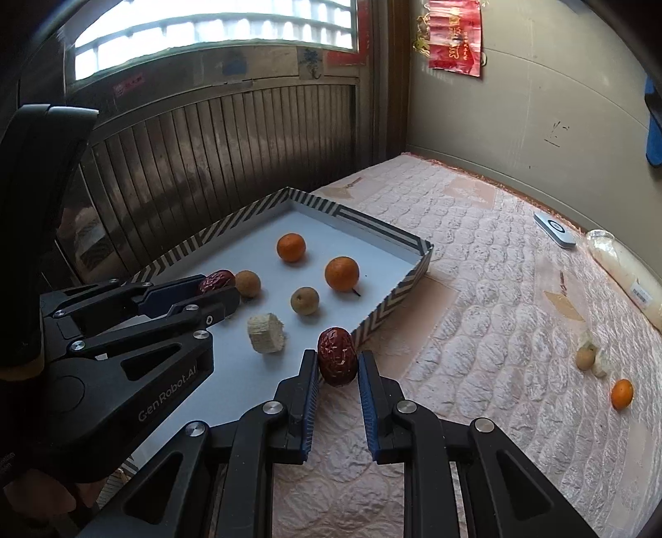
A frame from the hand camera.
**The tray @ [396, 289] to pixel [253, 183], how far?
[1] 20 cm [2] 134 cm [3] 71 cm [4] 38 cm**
[4]

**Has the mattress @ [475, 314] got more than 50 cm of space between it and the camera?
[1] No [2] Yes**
[1]

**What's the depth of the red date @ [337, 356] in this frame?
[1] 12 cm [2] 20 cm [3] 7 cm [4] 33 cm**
[1]

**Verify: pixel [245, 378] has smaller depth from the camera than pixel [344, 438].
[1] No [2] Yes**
[1]

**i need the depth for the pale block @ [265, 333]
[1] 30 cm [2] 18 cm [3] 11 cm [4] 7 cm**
[2]

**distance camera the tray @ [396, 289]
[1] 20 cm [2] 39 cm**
[1]

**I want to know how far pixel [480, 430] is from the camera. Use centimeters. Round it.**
6 cm

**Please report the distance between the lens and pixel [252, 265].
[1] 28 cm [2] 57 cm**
[1]

